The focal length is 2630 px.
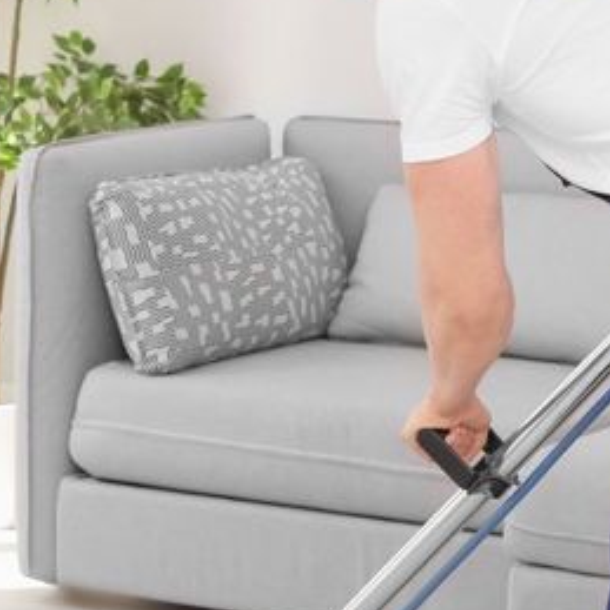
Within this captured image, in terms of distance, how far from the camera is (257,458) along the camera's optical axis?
13.6 feet

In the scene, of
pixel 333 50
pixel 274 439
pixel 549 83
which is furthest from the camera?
pixel 333 50

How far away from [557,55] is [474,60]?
0.08 metres

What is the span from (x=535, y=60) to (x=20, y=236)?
6.91 ft

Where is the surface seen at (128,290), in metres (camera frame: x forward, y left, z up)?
(4.28, 0.29, 0.02)

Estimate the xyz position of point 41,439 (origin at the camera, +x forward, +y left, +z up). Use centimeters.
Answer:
(437, 44, -22)

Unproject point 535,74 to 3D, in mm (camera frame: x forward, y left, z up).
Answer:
(2390, -210, 210)

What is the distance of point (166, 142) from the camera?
15.1ft

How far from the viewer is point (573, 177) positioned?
2476mm

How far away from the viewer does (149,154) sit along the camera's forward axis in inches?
178

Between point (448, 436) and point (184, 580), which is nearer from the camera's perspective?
point (448, 436)

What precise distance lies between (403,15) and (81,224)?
2.03 metres

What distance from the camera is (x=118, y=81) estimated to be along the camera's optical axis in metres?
5.00

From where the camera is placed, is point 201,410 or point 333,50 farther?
point 333,50

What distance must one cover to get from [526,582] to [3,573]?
48.2 inches

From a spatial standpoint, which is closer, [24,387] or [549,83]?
[549,83]

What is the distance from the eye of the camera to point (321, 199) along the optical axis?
15.2ft

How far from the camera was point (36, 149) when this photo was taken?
4.35m

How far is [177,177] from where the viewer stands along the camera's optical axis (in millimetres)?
4432

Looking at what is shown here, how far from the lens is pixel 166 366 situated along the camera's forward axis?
168 inches

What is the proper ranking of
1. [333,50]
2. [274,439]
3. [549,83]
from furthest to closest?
1. [333,50]
2. [274,439]
3. [549,83]

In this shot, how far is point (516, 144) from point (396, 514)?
0.88 metres

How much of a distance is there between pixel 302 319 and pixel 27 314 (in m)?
0.47
